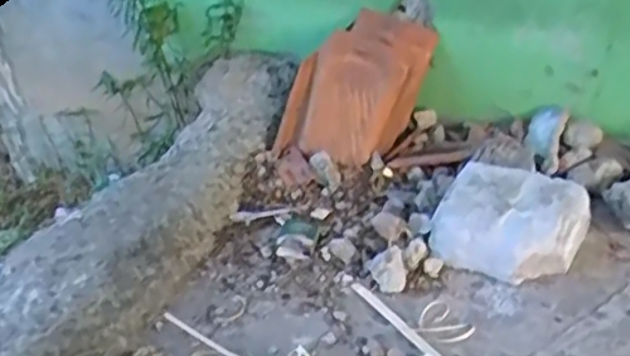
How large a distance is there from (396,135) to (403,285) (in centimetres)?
40.5

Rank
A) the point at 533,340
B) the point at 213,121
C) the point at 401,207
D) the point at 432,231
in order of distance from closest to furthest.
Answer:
1. the point at 533,340
2. the point at 432,231
3. the point at 401,207
4. the point at 213,121

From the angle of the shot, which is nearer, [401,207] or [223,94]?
[401,207]

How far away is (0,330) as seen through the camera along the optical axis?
1139 mm

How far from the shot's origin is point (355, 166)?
1.537 metres

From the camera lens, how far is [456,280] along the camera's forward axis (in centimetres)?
127.3

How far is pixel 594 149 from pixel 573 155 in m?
0.041

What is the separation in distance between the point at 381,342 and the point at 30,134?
65.75 inches

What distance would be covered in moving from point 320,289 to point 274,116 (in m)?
0.506

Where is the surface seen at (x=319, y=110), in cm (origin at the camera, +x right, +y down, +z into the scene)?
(1.0, -14.5, 159.4)

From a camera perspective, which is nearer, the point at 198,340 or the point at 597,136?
the point at 198,340

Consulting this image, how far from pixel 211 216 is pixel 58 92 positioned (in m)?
1.063

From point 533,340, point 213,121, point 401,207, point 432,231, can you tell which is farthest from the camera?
point 213,121

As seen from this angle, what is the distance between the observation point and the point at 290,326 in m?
1.220

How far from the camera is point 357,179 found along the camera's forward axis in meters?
1.518

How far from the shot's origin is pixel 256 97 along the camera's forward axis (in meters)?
1.702

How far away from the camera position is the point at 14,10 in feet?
7.261

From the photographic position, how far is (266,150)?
1.599 m

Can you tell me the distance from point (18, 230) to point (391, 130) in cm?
120.2

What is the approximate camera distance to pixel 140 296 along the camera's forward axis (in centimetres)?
126.1

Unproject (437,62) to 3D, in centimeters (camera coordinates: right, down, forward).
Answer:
(29.5, -27.7, 177.8)

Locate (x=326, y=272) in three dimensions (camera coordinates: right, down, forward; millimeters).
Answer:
(21, 168, 1323)

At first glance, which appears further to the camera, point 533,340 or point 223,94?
point 223,94
